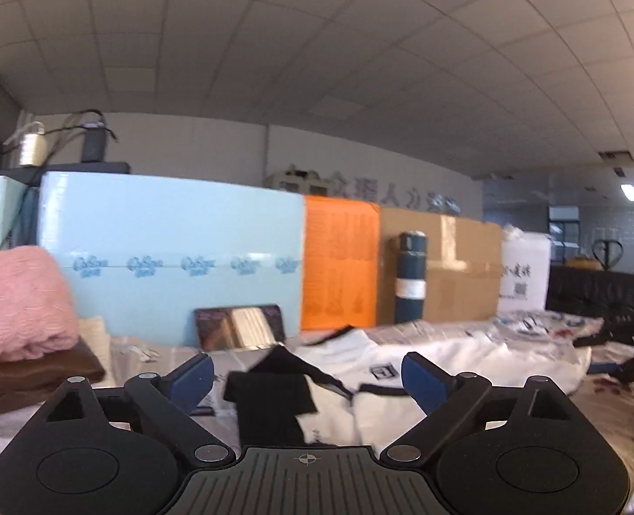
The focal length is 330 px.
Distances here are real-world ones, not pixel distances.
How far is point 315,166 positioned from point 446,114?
1.93m

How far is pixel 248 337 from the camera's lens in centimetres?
52.9

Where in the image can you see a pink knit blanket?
[9, 300]

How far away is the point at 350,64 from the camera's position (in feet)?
8.74

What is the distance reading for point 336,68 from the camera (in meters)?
2.75

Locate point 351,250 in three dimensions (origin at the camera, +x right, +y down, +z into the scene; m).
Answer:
(0.076, -0.016, 0.723)

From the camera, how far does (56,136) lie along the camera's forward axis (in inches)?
16.60

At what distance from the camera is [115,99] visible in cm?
297.3

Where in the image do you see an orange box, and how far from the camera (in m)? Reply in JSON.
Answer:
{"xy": [339, 261], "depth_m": 0.714}

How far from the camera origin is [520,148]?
3995 mm

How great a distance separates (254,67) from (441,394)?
129.86 inches

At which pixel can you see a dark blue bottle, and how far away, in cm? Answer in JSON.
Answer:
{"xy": [411, 278], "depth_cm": 69.3}

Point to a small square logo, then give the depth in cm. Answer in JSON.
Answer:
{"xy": [383, 373], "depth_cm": 39.5}

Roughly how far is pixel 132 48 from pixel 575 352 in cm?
330.9

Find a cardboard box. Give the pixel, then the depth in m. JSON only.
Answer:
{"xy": [462, 265], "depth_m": 0.818}

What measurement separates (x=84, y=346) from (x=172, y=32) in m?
2.74

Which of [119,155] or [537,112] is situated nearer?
[537,112]

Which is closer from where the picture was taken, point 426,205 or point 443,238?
point 443,238

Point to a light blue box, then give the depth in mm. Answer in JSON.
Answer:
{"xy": [167, 248], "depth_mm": 470}

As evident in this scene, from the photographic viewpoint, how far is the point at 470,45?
2054 millimetres

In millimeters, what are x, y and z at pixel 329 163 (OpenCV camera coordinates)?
(176, -1346, 4599)

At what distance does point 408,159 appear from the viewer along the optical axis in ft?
17.20
